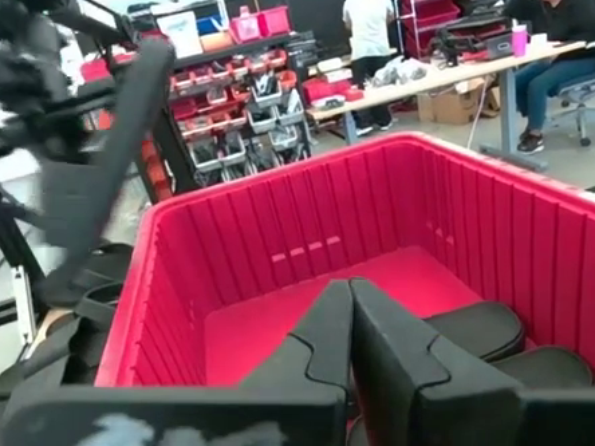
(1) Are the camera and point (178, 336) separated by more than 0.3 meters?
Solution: yes
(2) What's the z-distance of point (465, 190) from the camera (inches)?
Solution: 20.2
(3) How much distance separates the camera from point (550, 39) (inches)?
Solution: 112.4
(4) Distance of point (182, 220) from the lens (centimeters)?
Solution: 62.1
